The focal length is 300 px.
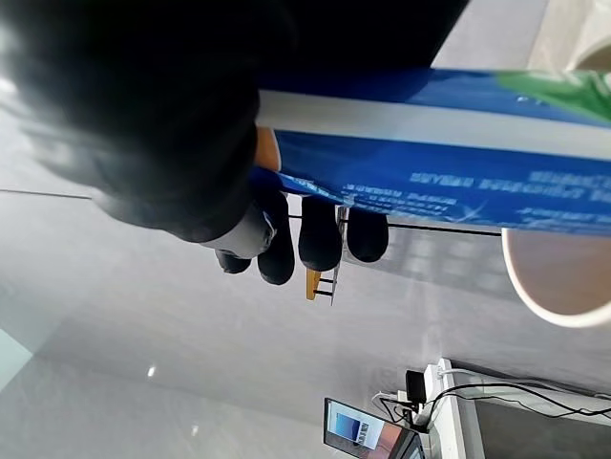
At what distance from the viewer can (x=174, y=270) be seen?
0.78 m

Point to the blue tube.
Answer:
(449,152)

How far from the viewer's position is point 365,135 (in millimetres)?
77

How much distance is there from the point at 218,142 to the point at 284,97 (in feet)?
0.07

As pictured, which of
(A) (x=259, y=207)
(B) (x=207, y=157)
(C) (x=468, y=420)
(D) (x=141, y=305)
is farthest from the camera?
(D) (x=141, y=305)

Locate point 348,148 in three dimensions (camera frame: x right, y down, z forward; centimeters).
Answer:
(1.6, -2.5, 8.0)

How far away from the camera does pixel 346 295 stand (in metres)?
0.69

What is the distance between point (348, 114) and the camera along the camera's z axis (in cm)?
7.6

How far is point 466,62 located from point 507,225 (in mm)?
370

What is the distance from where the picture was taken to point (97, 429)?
1.18 m

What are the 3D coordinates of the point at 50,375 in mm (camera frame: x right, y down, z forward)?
(-1041, 578, 1313)

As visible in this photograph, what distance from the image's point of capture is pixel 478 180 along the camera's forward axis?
0.08 meters

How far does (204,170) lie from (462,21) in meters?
0.42

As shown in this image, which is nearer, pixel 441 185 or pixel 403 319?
pixel 441 185

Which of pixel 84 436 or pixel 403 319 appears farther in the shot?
pixel 84 436

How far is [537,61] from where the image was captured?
0.34 meters

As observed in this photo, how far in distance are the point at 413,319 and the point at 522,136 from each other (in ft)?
2.19

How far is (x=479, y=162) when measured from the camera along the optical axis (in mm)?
72
